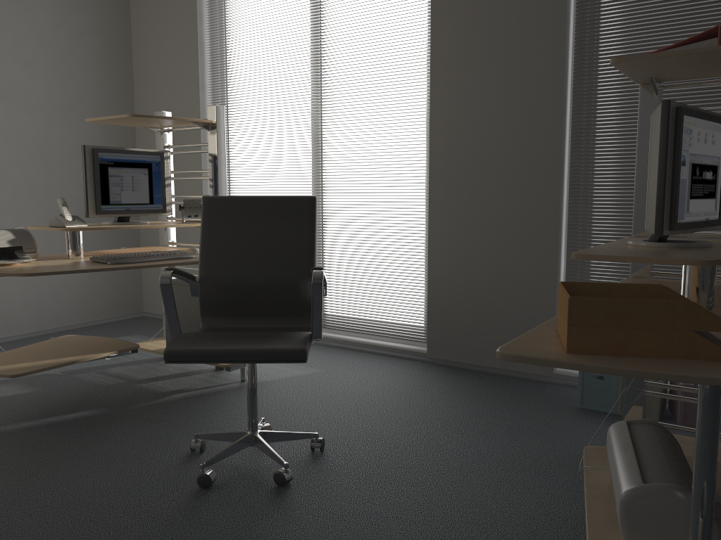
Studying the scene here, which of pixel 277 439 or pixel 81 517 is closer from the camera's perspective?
pixel 81 517

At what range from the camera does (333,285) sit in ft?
14.4

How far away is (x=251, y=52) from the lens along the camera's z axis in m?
4.75

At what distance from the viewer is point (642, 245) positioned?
1.94 m

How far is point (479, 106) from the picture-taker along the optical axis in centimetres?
359

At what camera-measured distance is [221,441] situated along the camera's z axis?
105 inches

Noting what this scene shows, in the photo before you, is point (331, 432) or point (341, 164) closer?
point (331, 432)

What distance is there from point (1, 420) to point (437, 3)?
10.5 ft

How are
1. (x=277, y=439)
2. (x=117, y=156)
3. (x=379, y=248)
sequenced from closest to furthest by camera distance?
(x=277, y=439) → (x=117, y=156) → (x=379, y=248)

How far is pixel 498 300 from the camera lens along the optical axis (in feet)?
12.0

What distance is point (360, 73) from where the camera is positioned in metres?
4.12

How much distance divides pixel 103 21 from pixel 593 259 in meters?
4.69

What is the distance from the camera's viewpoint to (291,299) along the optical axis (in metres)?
2.59

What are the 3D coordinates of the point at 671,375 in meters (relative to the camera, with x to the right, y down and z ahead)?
(0.56, 0.19, 1.12)

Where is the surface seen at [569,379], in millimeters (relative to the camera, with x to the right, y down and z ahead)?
(1158, 607, 3464)

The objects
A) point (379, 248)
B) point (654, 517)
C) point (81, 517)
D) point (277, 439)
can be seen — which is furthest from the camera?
point (379, 248)

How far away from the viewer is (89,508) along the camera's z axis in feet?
6.90

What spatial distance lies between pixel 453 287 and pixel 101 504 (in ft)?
7.60

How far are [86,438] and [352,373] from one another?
1.50 meters

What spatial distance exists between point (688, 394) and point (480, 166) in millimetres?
1617

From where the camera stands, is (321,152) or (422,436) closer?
(422,436)

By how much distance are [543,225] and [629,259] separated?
1864 millimetres

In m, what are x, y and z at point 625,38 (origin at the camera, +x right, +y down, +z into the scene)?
(1.36, -1.19, 3.20)
